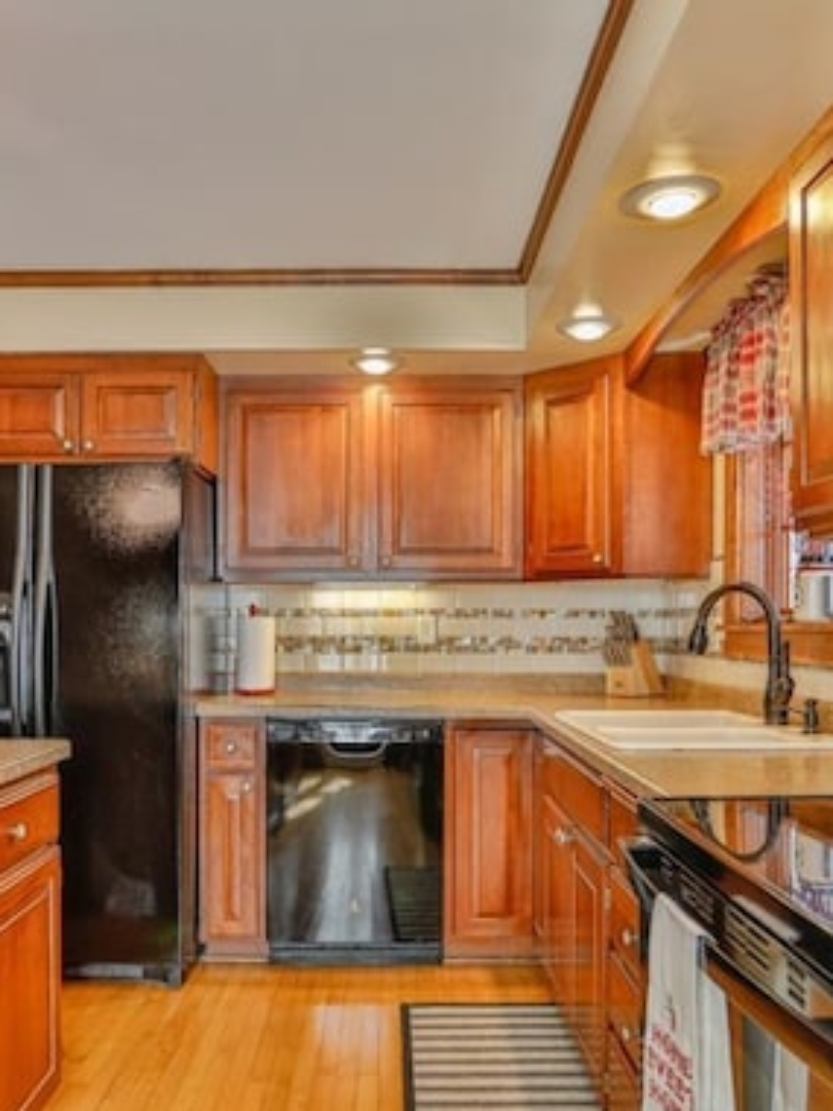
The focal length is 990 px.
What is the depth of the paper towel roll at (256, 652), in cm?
374.4
